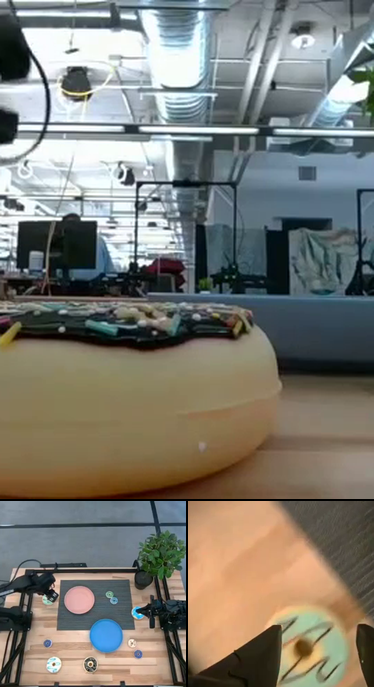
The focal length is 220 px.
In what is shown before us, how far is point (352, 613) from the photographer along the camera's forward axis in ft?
0.68

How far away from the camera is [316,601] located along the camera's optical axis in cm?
21.2

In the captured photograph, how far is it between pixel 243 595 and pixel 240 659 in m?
0.16

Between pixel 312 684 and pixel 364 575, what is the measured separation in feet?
0.38

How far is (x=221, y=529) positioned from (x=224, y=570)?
0.04 m

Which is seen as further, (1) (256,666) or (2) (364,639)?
(2) (364,639)

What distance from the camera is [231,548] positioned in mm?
230

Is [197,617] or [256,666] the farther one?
[197,617]

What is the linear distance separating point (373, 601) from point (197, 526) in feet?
0.63

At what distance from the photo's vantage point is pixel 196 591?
237 millimetres

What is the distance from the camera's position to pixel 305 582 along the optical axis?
8.44 inches

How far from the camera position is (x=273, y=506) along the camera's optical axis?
223 mm

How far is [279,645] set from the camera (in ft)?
0.33

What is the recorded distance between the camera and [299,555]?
0.709 ft

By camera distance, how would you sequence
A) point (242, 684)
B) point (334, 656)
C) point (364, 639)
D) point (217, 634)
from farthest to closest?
point (217, 634), point (334, 656), point (364, 639), point (242, 684)

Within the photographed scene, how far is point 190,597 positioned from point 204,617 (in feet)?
0.08

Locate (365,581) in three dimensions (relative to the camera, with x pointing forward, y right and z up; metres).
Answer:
(0.205, 0.080, 0.011)

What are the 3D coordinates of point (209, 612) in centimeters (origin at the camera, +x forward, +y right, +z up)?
(23.3, -7.2, -1.9)

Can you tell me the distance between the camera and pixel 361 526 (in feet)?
0.67

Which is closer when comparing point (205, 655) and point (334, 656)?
point (334, 656)

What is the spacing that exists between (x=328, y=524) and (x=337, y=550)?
2.6cm

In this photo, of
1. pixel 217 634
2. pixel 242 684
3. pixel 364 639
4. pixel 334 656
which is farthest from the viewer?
pixel 217 634

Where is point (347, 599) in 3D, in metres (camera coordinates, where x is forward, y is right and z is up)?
(0.207, 0.063, -0.005)
